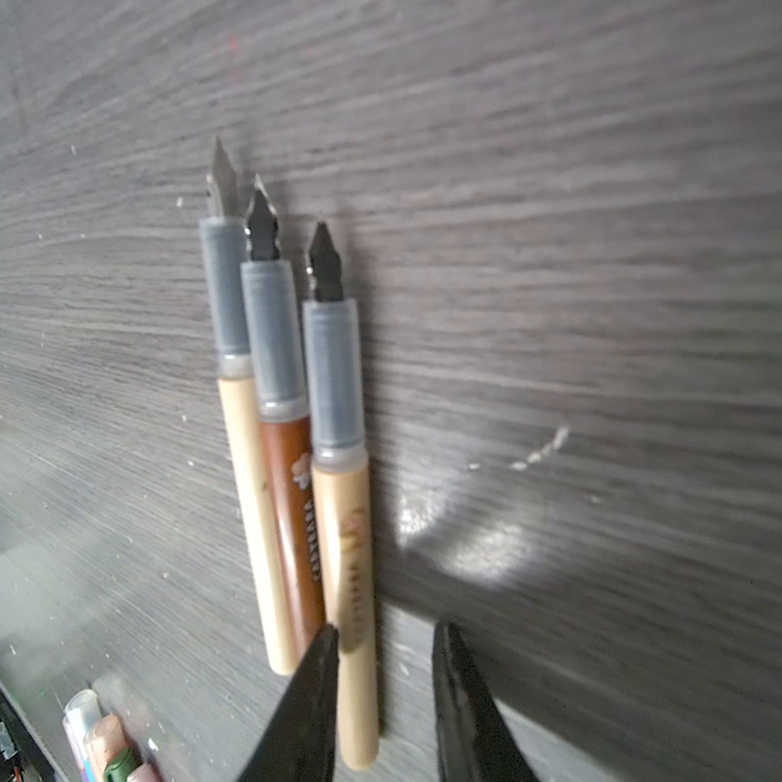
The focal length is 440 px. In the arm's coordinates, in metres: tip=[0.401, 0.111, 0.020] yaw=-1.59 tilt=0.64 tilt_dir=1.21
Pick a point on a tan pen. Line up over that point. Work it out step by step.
Tan pen: at (332, 330)
Going straight down, the gripper lands at: (418, 622)
Gap right in the image ≈ -0.014 m
Gap up in the image ≈ 0.063 m
Image right, in the arm's axes = (cos(yaw), sin(yaw)) = (cos(-1.59), sin(-1.59)) = (-0.019, -1.000)
Image up, in the arm's axes = (-sin(yaw), cos(yaw)) = (1.000, -0.019)
Move = gap right × image right + gap up × image up = -0.014 × (-0.019, -1.000) + 0.063 × (1.000, -0.019) = (0.063, 0.013) m
New position = tip + move = (0.401, 0.111) + (0.063, 0.013) = (0.464, 0.124) m
Length of the move = √(0.063² + 0.013²) = 0.064 m
Lined up already (within 0.02 m)? 0.064 ≥ 0.02, so no
